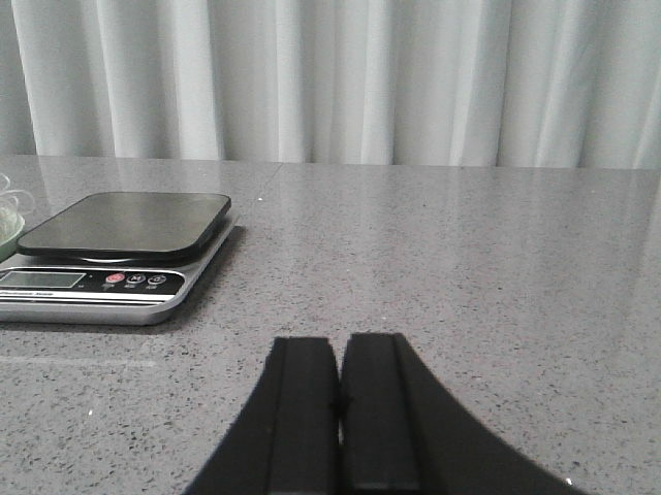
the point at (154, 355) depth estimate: 30.4 cm
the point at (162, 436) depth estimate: 24.3 cm
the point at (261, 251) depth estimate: 45.5 cm
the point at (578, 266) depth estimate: 43.0 cm
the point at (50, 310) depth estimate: 32.0 cm
